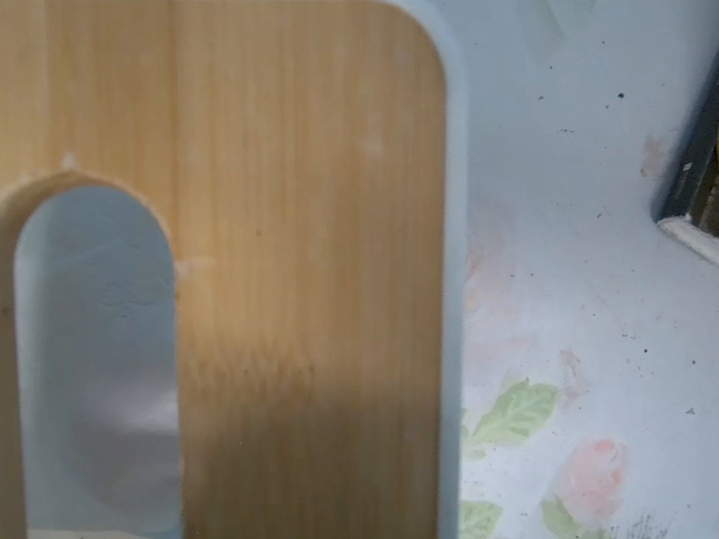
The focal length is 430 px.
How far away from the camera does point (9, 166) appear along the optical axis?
64mm

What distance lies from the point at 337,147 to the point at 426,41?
22 mm

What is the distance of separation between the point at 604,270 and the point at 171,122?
0.894 feet

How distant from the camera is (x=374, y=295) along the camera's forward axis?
6.8 centimetres

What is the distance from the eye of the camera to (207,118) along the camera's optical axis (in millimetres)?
68

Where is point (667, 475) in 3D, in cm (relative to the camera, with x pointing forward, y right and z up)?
(27.9, 18.4, -11.8)

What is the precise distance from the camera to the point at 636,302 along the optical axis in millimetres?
282

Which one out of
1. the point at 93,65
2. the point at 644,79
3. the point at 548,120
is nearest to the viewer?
the point at 93,65

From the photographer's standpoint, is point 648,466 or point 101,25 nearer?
point 101,25

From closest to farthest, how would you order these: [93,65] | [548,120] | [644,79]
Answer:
1. [93,65]
2. [548,120]
3. [644,79]

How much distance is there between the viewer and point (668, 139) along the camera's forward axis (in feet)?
0.97

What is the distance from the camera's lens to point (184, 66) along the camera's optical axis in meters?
0.07

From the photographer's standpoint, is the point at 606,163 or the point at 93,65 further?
the point at 606,163

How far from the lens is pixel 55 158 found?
6.5 cm

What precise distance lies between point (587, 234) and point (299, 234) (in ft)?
0.82

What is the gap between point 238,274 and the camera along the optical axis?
0.07 metres

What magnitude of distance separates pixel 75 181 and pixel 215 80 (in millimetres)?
28

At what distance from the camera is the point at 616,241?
28.1 cm

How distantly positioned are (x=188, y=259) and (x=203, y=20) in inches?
1.39

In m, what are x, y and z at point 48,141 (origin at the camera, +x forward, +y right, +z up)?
(0.065, -0.050, 0.019)

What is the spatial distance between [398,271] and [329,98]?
0.091ft

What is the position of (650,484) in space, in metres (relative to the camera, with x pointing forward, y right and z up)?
(0.275, 0.172, -0.122)
